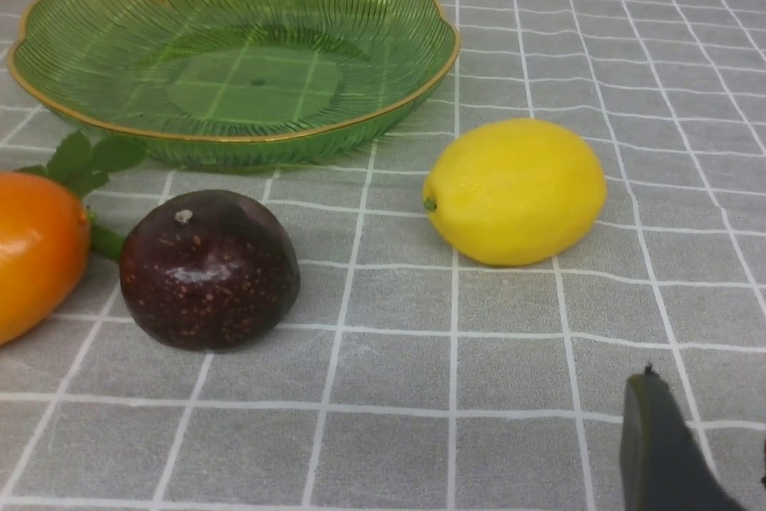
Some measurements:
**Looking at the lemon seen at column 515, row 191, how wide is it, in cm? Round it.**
8 cm

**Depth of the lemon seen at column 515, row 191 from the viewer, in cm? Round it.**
27 cm

